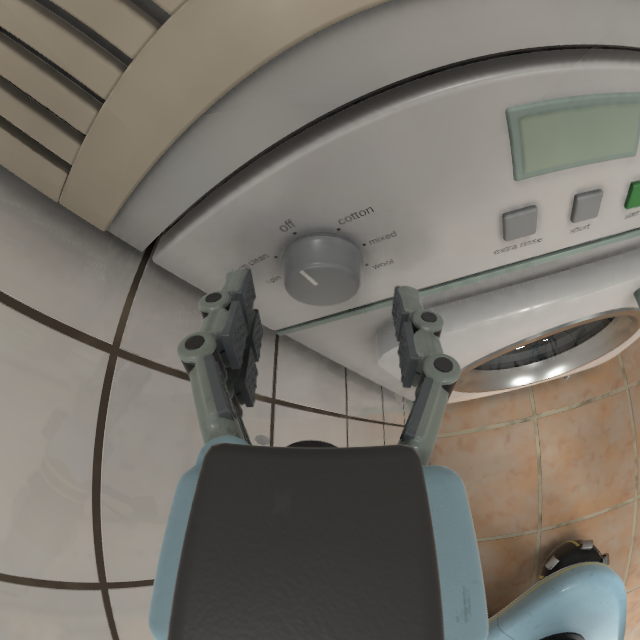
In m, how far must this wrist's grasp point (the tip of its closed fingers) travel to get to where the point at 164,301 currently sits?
0.129

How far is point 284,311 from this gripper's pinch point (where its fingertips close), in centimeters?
9.1

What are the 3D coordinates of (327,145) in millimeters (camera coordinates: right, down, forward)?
(3, -73, 100)

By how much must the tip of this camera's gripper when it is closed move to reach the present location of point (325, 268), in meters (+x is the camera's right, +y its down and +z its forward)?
(0.000, -0.020, -0.003)

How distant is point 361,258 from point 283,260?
0.153 ft

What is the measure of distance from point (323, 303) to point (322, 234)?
1.84 inches

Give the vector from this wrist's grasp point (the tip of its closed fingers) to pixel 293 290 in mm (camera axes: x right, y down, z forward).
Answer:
(-18, -11, 16)

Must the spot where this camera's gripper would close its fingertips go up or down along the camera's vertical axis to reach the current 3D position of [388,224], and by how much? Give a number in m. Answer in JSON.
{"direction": "up", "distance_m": 0.046}

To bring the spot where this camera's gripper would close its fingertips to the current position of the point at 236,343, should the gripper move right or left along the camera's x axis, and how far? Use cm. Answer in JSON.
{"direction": "left", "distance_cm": 3.4}

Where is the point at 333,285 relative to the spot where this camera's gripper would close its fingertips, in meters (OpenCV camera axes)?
(0.005, -0.013, 0.011)

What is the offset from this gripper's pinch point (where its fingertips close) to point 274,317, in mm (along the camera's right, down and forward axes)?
(-43, 4, 95)

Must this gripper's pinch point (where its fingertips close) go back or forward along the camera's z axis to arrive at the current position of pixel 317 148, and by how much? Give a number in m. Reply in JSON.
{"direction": "back", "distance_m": 0.044}

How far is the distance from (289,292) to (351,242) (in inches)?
1.85

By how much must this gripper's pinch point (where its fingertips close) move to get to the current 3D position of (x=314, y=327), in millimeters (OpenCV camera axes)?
(-8, 14, 123)

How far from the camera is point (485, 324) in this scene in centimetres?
19.6

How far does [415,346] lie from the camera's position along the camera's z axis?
105mm

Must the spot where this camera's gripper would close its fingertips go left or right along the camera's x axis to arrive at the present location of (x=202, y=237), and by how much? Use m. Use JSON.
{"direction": "left", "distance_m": 0.072}

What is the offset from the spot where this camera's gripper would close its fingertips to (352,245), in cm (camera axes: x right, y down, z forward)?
(1.6, -3.6, 0.6)

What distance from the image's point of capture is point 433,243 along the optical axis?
153 mm

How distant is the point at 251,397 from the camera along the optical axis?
0.119 metres
